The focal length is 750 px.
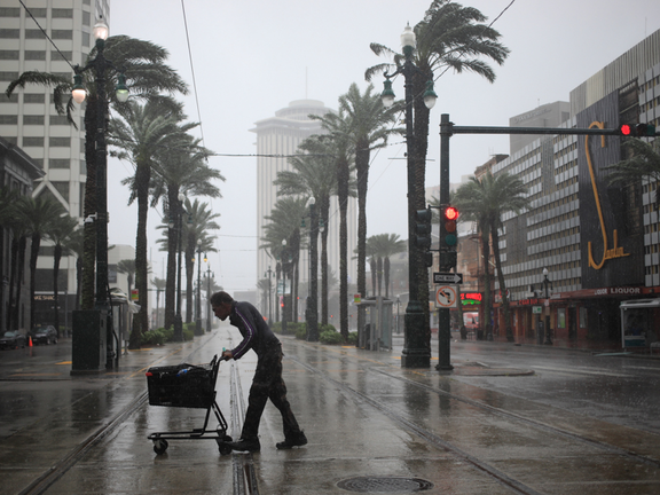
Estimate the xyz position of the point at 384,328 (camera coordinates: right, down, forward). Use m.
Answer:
(2.54, 3.77, 34.84)

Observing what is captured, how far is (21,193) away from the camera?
5017cm

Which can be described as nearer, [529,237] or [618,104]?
[618,104]

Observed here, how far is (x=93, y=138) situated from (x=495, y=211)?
3770 cm

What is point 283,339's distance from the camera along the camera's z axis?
2290 inches

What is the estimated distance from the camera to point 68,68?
30261 millimetres

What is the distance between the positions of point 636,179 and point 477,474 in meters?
40.3

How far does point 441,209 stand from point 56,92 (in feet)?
49.3

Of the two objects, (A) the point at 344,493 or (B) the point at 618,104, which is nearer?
(A) the point at 344,493

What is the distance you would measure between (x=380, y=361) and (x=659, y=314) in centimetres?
2518

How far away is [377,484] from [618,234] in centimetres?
4999

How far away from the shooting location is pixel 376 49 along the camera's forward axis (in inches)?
1253

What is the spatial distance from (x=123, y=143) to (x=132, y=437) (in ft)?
101

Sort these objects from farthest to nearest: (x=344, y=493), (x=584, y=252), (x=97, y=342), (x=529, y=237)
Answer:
(x=529, y=237) → (x=584, y=252) → (x=97, y=342) → (x=344, y=493)

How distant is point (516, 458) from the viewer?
751 centimetres

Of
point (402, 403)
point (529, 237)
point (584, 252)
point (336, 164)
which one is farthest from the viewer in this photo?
point (529, 237)

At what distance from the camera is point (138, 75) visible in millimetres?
29240

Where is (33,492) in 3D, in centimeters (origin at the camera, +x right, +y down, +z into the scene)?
(-245, 203, 623)

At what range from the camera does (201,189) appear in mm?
52692

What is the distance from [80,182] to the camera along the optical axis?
74.5 metres

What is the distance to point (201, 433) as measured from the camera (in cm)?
819

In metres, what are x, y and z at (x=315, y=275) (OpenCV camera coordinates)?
(-0.99, 1.95, 51.99)

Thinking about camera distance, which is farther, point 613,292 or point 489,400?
point 613,292
